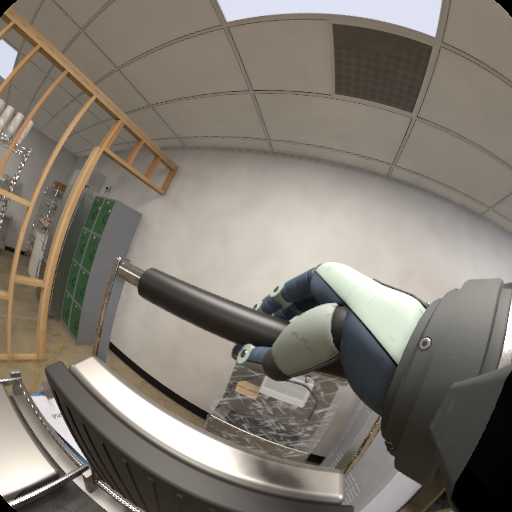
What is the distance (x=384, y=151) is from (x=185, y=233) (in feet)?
6.719

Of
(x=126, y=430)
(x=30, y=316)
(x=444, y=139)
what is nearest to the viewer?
(x=126, y=430)

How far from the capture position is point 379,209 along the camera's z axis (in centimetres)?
164.2

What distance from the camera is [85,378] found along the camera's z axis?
0.101 metres

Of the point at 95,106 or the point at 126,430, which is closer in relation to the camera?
the point at 126,430

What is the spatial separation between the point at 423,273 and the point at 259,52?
2.105 m

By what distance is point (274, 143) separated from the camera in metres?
1.901

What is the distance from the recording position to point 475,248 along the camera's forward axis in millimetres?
1275

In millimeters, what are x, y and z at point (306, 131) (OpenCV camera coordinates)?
(437, -1078, 1575)

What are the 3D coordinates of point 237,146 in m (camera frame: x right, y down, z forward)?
(-0.208, -1.230, 2.149)

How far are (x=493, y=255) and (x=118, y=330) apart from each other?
4.356 metres

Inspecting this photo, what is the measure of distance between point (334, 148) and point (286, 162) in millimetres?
520

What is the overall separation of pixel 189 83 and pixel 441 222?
259.7cm

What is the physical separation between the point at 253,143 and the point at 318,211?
1.005 meters

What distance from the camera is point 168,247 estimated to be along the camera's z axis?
2125mm

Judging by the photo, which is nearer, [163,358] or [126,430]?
[126,430]

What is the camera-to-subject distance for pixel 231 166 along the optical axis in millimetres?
2142

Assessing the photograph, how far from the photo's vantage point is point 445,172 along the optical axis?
46.69 inches

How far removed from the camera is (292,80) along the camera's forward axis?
1086 millimetres

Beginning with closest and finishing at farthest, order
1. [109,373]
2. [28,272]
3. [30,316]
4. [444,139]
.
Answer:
[109,373]
[444,139]
[30,316]
[28,272]

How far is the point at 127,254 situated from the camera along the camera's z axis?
7.505ft

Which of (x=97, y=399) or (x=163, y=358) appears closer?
(x=97, y=399)

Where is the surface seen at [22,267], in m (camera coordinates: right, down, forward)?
(-4.745, 0.234, 2.375)
